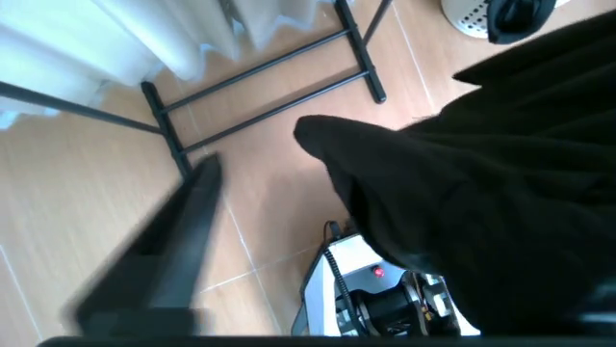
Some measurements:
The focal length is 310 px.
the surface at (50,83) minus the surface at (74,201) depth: -22cm.
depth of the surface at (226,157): 113cm.
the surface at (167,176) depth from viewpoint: 112cm.
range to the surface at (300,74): 112cm.
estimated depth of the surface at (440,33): 112cm.
